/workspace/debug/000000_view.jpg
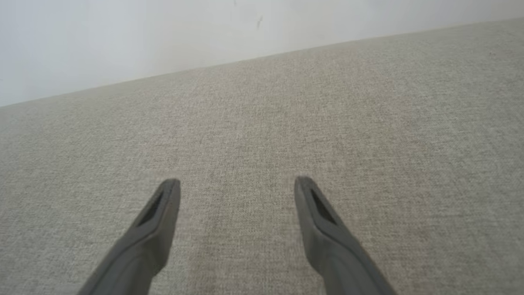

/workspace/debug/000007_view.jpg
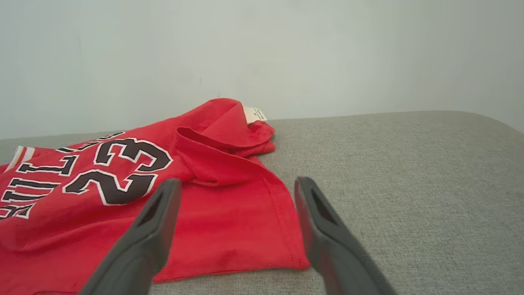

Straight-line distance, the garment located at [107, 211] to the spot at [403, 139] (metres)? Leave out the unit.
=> 0.322
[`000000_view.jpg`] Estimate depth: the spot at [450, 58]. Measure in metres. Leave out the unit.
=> 0.220
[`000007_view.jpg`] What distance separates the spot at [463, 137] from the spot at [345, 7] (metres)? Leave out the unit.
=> 0.293
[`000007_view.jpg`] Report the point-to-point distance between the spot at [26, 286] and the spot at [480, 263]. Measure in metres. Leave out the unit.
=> 0.310
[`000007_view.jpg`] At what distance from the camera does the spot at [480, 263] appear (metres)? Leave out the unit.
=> 0.186
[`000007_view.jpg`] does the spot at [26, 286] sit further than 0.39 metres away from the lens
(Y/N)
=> N
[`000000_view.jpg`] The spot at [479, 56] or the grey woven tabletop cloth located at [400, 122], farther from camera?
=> spot at [479, 56]
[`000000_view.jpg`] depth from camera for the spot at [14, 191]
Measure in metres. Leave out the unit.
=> 0.185
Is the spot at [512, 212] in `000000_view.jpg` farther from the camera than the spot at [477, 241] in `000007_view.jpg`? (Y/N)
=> N
